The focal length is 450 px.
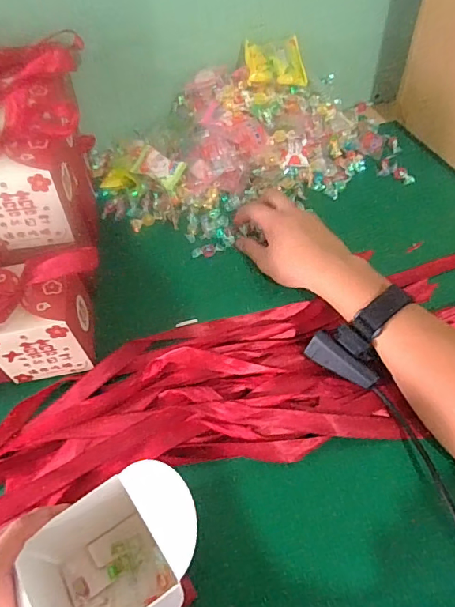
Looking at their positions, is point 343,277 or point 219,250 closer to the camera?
point 343,277

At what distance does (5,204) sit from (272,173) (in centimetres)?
32.7

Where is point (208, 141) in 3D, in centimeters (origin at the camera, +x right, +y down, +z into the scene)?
(-2.3, -20.4, 57.3)

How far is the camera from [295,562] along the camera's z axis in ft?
1.349

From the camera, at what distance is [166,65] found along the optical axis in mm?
610

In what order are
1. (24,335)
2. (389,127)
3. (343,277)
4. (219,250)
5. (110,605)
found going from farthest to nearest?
(389,127)
(219,250)
(343,277)
(24,335)
(110,605)

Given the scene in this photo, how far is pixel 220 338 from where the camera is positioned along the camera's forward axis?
0.465 m

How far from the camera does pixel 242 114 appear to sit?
0.568 meters

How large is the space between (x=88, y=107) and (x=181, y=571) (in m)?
0.567

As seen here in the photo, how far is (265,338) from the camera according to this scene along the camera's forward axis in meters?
0.461

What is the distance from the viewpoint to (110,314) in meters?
0.498

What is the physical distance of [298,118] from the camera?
0.591 meters

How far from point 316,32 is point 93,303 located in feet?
1.647

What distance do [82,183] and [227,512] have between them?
1.261ft

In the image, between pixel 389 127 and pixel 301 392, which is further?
pixel 389 127

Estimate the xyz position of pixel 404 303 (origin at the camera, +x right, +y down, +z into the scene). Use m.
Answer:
(0.163, 0.000, 0.416)

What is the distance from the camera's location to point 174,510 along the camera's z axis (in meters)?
0.287

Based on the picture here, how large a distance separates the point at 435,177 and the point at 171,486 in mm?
525

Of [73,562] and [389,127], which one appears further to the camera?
[389,127]

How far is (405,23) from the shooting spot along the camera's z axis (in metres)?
0.643

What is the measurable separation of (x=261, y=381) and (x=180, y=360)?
3.12 inches

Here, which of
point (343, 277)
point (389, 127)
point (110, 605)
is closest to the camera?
point (110, 605)

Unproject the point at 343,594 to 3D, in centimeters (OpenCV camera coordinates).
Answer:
(10.2, 25.8, 40.1)
